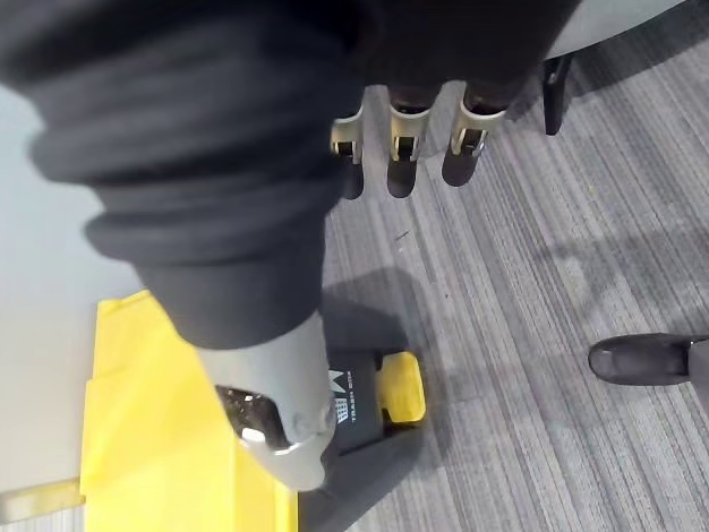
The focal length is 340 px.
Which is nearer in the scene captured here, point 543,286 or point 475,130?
point 475,130

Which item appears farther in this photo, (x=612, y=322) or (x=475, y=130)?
(x=612, y=322)

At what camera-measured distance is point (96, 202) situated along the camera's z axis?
609 mm

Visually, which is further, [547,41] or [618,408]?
[618,408]

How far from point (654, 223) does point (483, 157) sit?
292 mm

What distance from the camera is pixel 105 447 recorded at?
360mm

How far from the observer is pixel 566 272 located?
557 millimetres

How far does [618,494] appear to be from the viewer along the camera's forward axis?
455mm

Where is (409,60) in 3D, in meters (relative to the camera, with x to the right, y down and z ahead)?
(0.009, -0.034, 0.058)

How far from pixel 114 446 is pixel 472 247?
0.60 metres

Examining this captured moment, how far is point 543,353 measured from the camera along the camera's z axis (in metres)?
0.54

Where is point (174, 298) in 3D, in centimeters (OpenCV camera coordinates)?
(-3.1, 0.5, 5.8)

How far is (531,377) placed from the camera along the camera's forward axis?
0.54 m

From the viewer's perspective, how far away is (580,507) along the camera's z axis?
0.47m

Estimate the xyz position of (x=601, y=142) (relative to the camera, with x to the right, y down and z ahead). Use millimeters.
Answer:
(410, -206, 585)

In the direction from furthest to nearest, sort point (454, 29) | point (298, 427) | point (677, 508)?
1. point (677, 508)
2. point (298, 427)
3. point (454, 29)

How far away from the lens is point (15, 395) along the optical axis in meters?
0.41

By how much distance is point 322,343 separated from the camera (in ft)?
0.24

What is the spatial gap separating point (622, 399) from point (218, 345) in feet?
2.00

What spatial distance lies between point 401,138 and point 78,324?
1.874ft

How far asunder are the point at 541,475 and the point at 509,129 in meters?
0.59

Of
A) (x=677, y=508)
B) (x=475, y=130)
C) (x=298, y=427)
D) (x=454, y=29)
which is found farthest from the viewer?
(x=677, y=508)
